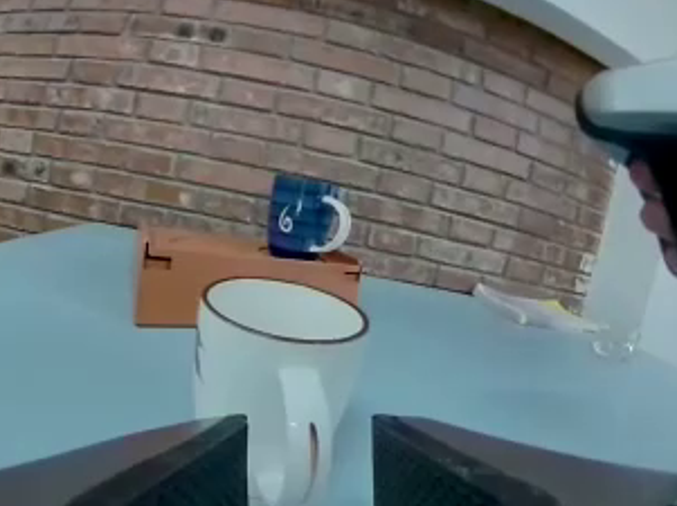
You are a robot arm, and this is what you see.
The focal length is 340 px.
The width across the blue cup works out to 87 mm.
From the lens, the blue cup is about 354 mm away.
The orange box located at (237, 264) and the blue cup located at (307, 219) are 89 mm apart.
